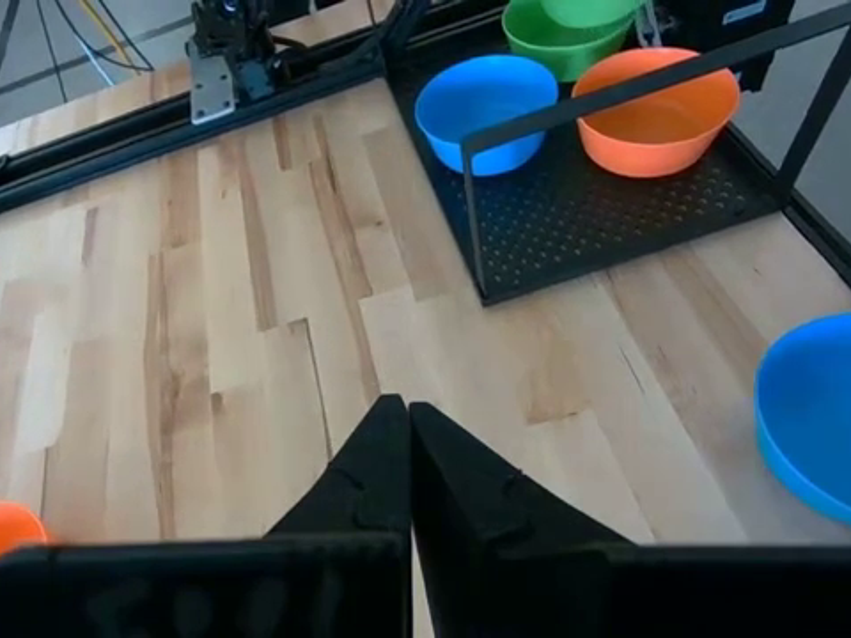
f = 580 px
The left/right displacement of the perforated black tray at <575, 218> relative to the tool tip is 16 centimetres to the right.
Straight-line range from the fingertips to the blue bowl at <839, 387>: 36 centimetres.
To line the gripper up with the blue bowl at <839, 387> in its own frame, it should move 27 centimetres to the right and 10 centimetres down.
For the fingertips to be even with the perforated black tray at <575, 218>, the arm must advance 36 centimetres.
